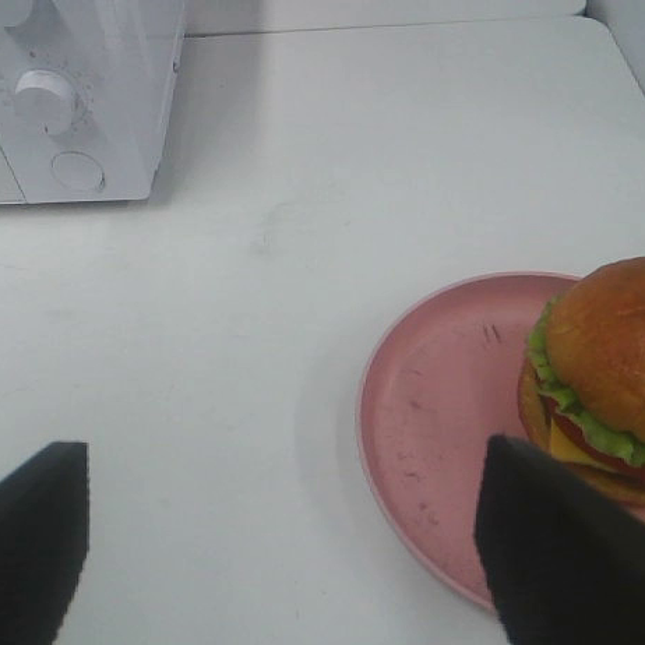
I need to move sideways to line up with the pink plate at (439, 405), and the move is 9.5 cm to the right.
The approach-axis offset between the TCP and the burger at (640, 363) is 16.4 cm.
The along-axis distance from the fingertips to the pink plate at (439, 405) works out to 25.5 cm.
